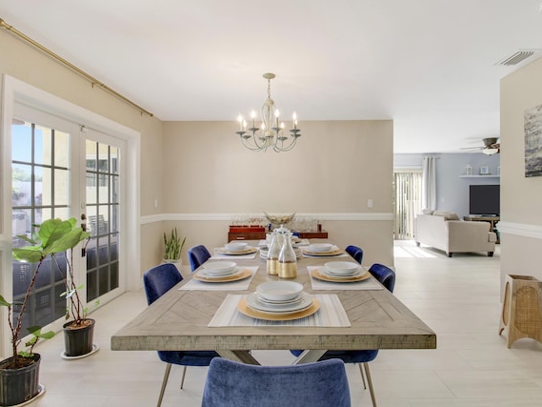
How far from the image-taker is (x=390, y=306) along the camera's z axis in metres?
1.26

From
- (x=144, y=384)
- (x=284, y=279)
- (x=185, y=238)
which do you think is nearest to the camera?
(x=284, y=279)

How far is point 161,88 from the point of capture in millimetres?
3353

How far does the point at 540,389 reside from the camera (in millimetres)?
1932

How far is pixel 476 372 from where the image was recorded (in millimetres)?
2126

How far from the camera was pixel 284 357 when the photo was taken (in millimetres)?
2321

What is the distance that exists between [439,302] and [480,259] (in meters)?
3.06

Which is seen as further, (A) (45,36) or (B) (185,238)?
(B) (185,238)

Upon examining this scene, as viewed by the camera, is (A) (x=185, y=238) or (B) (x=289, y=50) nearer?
(B) (x=289, y=50)

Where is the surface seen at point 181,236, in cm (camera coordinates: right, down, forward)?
(-136, 51, 481)

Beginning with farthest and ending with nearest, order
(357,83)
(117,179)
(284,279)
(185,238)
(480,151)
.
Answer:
(480,151)
(185,238)
(117,179)
(357,83)
(284,279)

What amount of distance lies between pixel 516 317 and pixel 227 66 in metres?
3.17

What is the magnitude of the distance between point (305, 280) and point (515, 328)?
2.02 metres

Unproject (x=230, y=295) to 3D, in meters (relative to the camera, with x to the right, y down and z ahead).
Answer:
(-0.18, 0.42, 1.42)

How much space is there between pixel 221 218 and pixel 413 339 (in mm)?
3978

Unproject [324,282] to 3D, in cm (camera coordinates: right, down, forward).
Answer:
(27, 40, 160)

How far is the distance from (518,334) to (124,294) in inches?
159

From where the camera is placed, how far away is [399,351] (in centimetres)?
242

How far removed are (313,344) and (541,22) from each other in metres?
2.57

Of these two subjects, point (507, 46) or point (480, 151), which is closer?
point (507, 46)

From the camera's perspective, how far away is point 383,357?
2.33 metres

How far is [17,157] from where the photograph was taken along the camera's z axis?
92.9 inches

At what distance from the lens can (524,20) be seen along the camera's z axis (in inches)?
80.4
